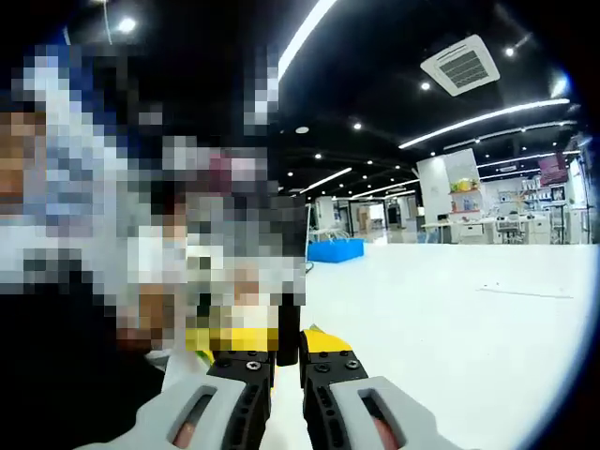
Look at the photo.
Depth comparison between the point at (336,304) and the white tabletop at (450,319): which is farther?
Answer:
the point at (336,304)
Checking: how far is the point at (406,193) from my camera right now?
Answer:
469.2 cm
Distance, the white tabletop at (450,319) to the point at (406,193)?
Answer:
545.9 cm
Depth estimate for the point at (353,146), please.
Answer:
378.2 cm
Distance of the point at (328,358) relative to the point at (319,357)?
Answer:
0.4 cm
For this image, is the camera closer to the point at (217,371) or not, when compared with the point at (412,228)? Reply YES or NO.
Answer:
YES
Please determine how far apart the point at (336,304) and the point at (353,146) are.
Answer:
412.6 cm
